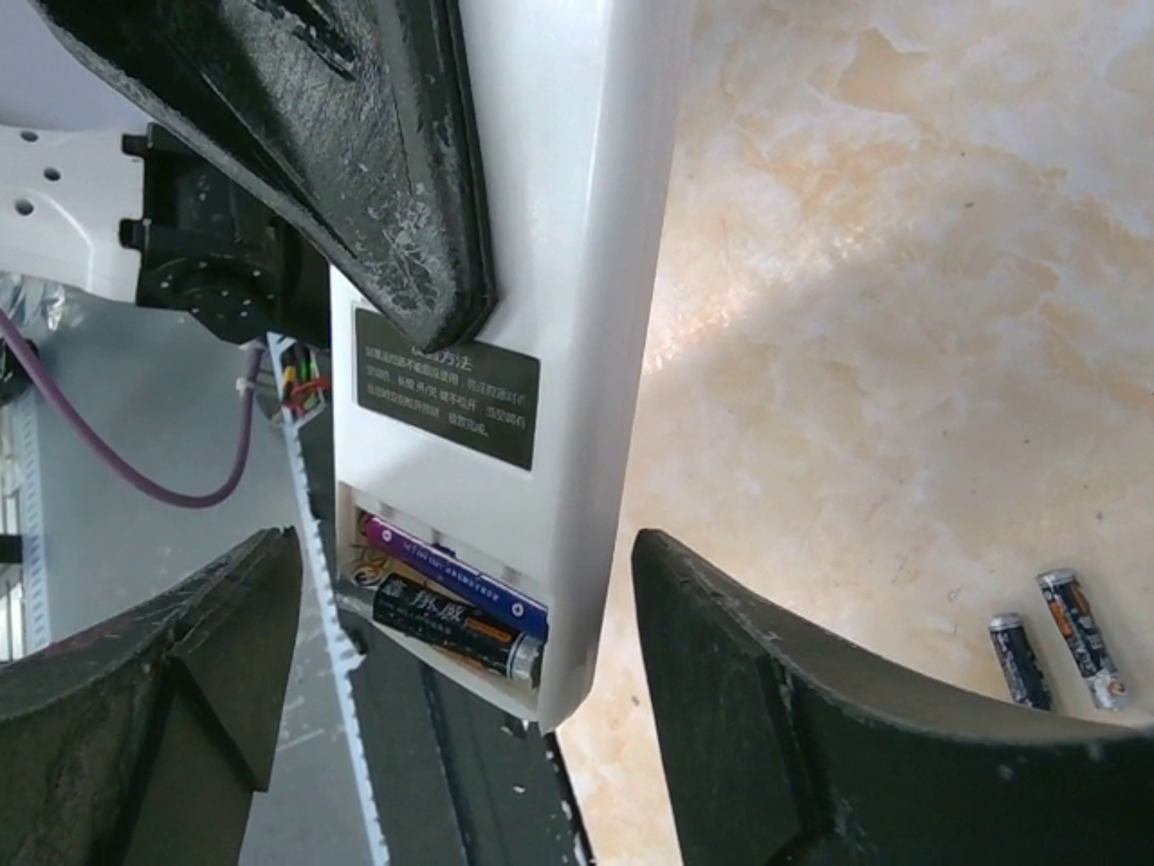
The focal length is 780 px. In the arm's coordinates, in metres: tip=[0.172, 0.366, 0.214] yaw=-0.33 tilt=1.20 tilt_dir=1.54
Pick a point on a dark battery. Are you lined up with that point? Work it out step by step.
Dark battery: pixel (1057, 581)
Spot straight below the gripper: (461, 546)
Error right in the image ≈ 0.090 m
Error up in the image ≈ -0.001 m
Image right, in the arm's axes = (cos(yaw), sin(yaw)) = (cos(-0.33), sin(-0.33)) = (0.946, -0.324)
Image up, in the arm's axes = (-sin(yaw), cos(yaw)) = (0.324, 0.946)
Move = error right × image right + error up × image up = 0.090 × (0.946, -0.324) + (-0.001) × (0.324, 0.946) = (0.085, -0.030) m
Goal = tip + move = (0.172, 0.366) + (0.085, -0.030) = (0.257, 0.336) m
Distance to move = √(0.085² + (-0.030)²) = 0.090 m
Lined up (within 0.02 m)? 0.090 ≥ 0.02, so no
